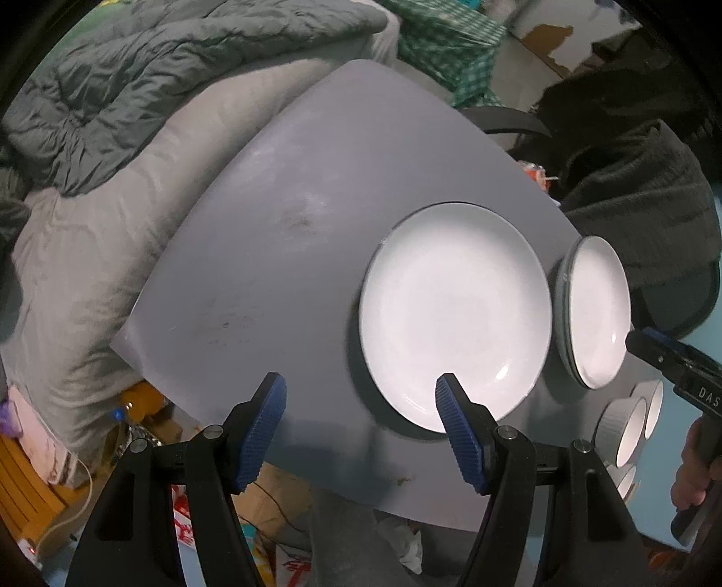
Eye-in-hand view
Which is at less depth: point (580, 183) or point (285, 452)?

point (285, 452)

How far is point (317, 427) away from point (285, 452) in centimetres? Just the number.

3.3

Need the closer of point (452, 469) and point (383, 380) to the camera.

point (383, 380)

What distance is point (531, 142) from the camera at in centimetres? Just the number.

83.5

